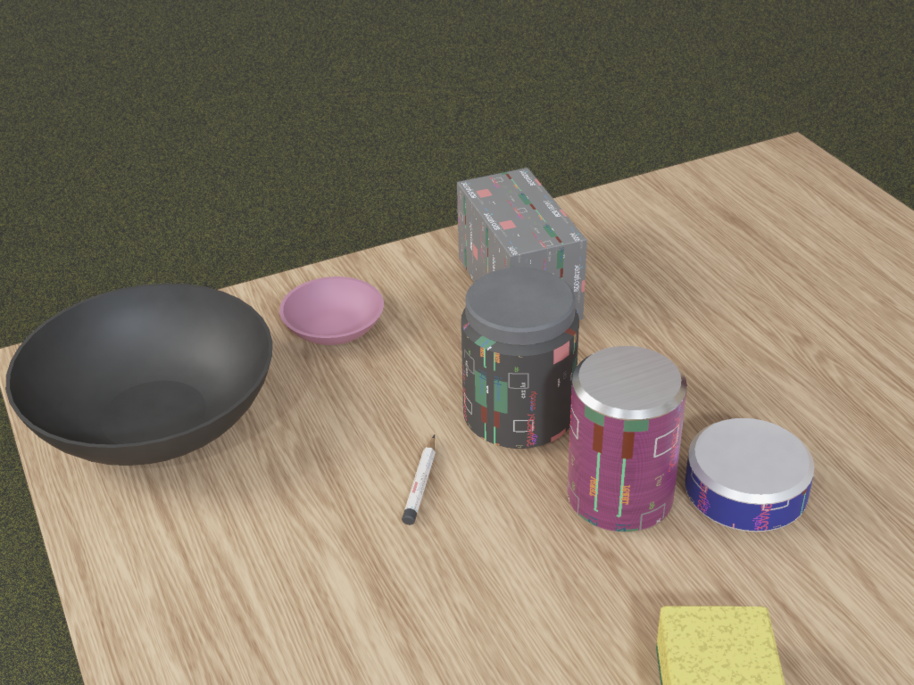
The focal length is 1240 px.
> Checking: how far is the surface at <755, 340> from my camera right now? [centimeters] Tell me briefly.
Roughly 101.0 centimeters.
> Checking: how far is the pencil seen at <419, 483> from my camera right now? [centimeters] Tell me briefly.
Roughly 87.4 centimeters.
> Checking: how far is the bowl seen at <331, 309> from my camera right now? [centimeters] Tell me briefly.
Roughly 104.8 centimeters.
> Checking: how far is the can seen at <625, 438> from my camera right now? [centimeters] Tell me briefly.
Roughly 78.7 centimeters.
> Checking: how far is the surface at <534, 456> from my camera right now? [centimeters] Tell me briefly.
Roughly 90.7 centimeters.
